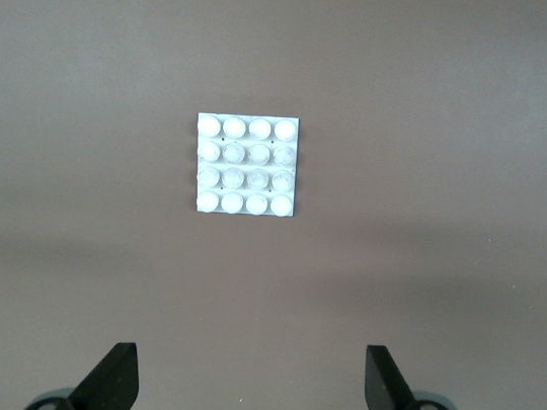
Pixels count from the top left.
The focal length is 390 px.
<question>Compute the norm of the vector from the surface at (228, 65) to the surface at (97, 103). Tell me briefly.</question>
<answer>About 17.4 centimetres apart.</answer>
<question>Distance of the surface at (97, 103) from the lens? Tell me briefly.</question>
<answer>Maybe 50.2 centimetres.</answer>
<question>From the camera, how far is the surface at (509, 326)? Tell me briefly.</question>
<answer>Estimated at 53.9 centimetres.</answer>
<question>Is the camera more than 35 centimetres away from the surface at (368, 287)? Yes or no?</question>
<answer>Yes</answer>
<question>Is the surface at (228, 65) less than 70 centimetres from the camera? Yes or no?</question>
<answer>Yes</answer>
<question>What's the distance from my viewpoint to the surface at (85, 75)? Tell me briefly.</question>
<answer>Close to 49.5 centimetres.</answer>
